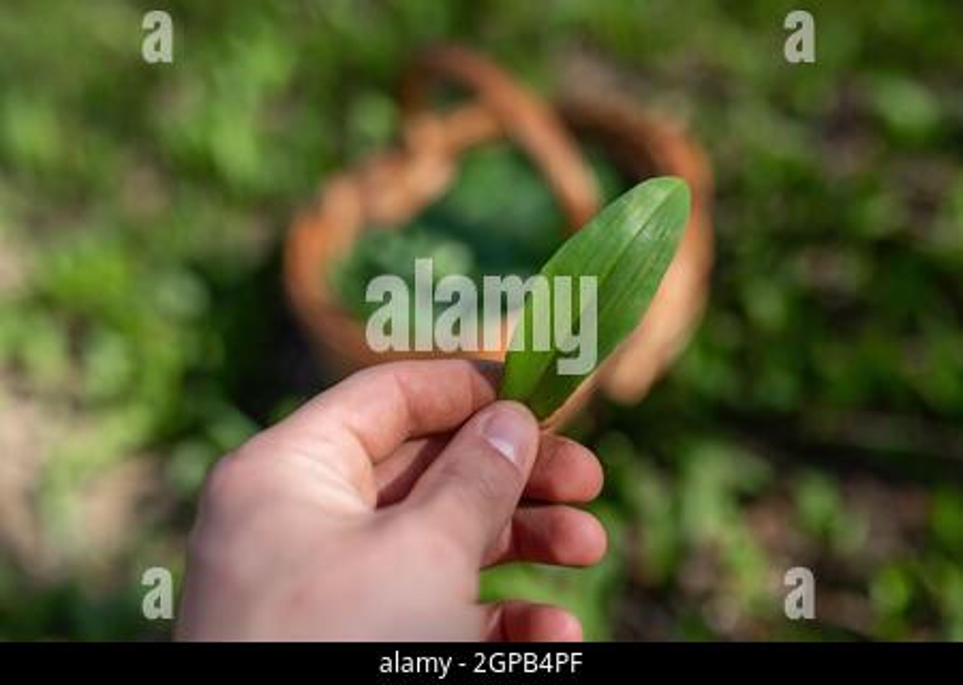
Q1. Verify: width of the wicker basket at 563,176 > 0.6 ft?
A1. yep

